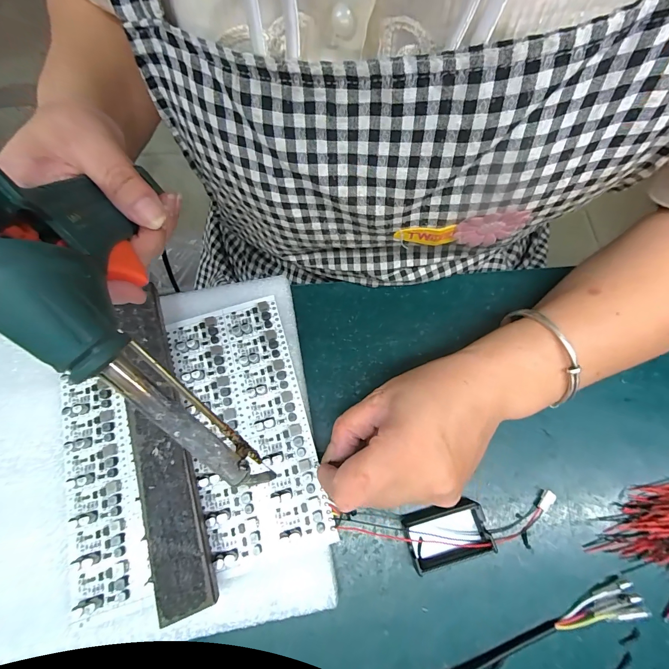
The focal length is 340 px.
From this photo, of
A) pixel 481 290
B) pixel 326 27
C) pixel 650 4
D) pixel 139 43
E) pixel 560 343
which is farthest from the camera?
pixel 481 290

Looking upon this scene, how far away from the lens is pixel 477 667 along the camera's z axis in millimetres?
202

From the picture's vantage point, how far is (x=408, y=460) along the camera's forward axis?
0.550 feet

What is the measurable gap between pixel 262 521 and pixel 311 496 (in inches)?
1.33

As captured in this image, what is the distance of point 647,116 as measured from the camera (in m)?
0.136

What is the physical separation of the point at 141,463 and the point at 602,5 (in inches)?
11.63

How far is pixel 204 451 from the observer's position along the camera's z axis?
6.22 inches

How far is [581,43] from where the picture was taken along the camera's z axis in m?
0.116

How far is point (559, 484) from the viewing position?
23.3 cm

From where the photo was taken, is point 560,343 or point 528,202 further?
point 560,343

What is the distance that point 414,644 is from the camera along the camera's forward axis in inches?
8.12

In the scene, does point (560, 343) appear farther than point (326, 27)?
Yes

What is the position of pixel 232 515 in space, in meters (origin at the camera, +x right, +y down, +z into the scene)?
(-0.065, 0.115, 0.214)

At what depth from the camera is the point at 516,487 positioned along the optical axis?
0.772 feet

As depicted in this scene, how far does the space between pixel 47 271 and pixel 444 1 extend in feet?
0.574

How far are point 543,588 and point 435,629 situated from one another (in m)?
0.074

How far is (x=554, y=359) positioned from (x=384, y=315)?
12.1cm

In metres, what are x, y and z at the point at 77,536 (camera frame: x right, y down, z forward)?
(-0.159, 0.125, 0.208)

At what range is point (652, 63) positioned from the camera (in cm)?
12.2

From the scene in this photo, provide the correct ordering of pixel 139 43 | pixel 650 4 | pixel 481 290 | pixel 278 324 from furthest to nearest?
pixel 481 290
pixel 278 324
pixel 139 43
pixel 650 4

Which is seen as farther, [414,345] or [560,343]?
[414,345]

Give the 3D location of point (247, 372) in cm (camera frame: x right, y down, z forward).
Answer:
(-6.3, 2.8, 24.4)

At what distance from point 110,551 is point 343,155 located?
10.45 inches
